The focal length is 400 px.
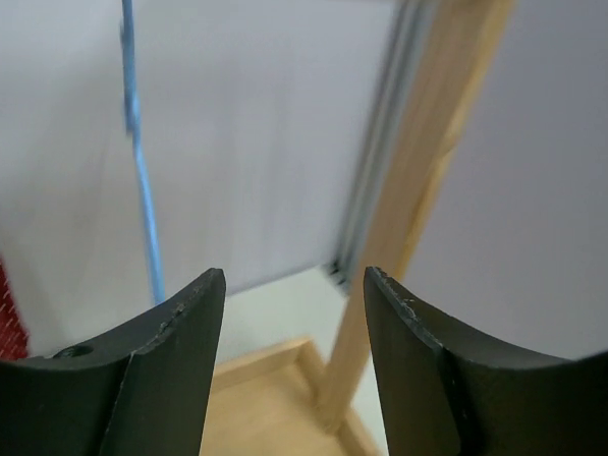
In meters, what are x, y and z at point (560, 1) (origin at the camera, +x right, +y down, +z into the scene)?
(0.278, -0.245, 0.431)

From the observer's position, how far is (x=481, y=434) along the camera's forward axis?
0.061 m

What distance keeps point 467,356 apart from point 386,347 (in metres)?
0.050

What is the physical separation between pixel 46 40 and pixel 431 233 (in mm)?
566

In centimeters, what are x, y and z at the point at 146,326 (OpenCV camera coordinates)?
(-3.6, 2.2, 9.0)

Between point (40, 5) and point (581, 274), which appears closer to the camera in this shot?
point (40, 5)

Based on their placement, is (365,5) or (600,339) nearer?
(600,339)

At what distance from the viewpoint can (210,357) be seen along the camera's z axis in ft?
0.409

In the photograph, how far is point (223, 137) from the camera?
1.809 feet

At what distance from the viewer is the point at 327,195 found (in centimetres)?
74.3

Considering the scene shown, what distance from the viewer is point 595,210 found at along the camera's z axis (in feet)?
1.469

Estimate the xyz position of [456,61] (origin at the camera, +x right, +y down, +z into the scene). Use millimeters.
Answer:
(103, -113, 268)

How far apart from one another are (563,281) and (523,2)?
33.6 centimetres

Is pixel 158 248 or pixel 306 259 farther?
pixel 306 259

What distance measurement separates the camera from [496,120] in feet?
1.703

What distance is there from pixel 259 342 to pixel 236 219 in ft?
0.698

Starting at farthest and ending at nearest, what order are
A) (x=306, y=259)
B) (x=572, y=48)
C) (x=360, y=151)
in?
(x=306, y=259)
(x=360, y=151)
(x=572, y=48)

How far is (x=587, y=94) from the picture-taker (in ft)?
1.410

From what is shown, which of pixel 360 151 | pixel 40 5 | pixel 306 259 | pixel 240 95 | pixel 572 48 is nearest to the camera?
pixel 40 5

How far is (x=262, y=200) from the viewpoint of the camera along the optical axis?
0.660 meters

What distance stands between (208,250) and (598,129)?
548 mm

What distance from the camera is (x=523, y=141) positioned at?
0.496 meters

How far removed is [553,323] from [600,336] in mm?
52
